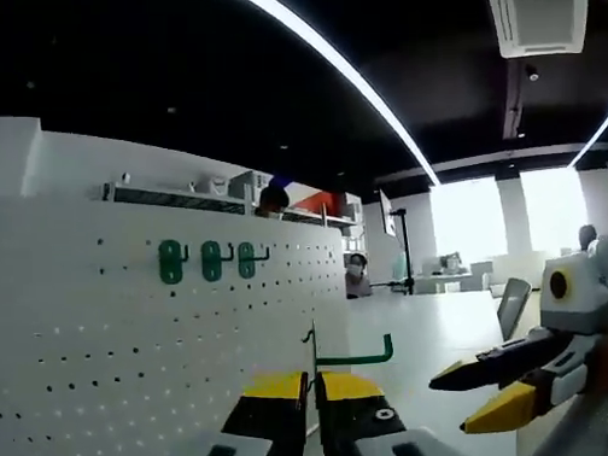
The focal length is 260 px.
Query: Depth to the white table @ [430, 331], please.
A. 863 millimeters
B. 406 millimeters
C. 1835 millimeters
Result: A.
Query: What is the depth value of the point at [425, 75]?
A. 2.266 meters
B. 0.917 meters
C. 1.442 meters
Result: A.
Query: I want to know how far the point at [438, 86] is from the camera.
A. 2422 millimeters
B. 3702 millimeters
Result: A.
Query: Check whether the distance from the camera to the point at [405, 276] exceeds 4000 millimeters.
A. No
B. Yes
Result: A.
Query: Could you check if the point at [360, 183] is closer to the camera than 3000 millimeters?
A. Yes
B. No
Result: B.
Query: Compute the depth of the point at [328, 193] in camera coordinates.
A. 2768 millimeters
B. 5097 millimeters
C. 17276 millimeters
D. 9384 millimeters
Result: B.
